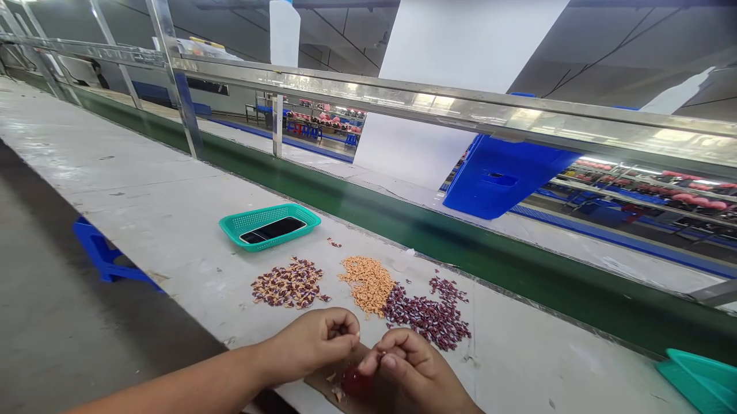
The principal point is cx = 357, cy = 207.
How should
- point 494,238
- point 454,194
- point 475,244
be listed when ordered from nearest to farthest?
point 475,244
point 494,238
point 454,194

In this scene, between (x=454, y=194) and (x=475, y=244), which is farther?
(x=454, y=194)

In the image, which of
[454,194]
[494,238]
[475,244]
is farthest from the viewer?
[454,194]

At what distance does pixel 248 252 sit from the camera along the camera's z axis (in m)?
0.420

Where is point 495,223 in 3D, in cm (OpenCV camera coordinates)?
(70.4, 11.1, 93.7)

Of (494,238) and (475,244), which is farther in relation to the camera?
(494,238)

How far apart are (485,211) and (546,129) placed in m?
0.744

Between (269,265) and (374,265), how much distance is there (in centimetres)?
24.0

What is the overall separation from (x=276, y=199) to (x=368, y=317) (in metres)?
0.550

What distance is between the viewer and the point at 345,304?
0.352 metres

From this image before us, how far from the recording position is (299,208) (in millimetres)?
569

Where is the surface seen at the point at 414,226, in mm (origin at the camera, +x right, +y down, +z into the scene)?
(217, 100, 706)

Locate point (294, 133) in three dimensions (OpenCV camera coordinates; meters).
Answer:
(-1.927, -2.925, 5.497)

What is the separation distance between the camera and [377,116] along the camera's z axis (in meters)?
1.255

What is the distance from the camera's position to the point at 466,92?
13.33 inches

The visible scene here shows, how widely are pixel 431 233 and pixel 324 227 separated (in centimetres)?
40.4

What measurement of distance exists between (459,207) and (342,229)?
718 mm

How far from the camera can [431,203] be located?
973mm

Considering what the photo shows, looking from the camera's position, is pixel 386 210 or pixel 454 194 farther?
pixel 454 194

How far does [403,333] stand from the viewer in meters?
0.217

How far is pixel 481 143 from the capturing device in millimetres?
761

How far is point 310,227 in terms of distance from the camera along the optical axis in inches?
20.34

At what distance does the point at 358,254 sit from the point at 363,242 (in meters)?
0.062
